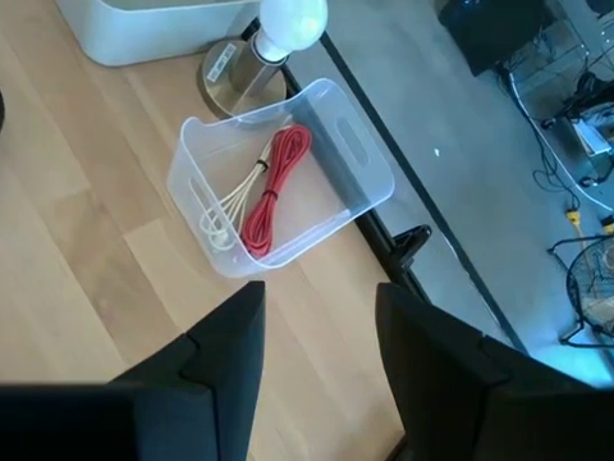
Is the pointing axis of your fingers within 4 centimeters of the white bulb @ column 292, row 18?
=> No.
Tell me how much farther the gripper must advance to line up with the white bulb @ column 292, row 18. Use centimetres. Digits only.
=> 28.6
